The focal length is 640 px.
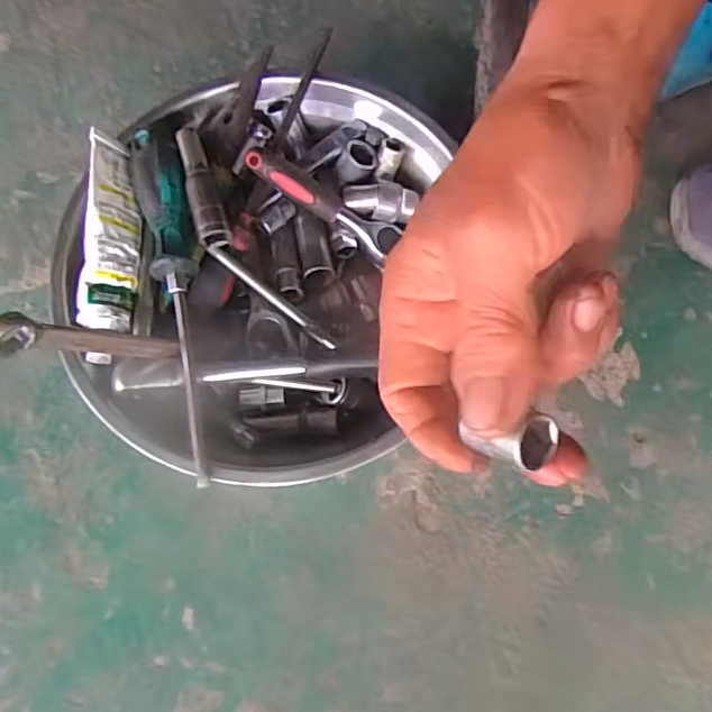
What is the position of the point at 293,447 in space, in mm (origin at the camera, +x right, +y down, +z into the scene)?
(-38, 56, 393)

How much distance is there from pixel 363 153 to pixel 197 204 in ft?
0.39

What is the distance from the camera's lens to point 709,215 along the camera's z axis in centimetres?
44.9

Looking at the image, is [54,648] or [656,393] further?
[656,393]

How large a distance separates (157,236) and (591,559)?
1.110 feet

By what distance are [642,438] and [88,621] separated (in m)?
0.38

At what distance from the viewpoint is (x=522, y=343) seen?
0.18 metres

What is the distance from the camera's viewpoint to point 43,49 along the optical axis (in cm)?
53.8

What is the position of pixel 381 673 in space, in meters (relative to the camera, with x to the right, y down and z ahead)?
(0.015, 0.194, 0.393)

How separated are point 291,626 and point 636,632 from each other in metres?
0.21

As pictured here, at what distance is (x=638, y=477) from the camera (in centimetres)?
42.5

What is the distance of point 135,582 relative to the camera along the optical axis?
0.41 meters

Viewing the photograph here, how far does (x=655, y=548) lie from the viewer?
413mm

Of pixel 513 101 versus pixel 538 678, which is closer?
pixel 513 101

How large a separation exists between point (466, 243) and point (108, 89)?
0.46 m

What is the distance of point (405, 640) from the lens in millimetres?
399

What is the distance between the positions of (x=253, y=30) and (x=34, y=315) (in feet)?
0.97

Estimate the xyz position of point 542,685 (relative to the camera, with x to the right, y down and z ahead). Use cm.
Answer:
(11.3, 20.0, 39.1)

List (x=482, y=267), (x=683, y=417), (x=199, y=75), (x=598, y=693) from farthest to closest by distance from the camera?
(x=199, y=75) → (x=683, y=417) → (x=598, y=693) → (x=482, y=267)

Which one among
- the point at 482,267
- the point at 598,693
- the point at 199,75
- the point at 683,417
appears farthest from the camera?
the point at 199,75

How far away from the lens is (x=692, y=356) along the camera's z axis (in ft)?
1.48

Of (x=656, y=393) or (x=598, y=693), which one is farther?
(x=656, y=393)

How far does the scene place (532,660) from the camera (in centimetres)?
39.5
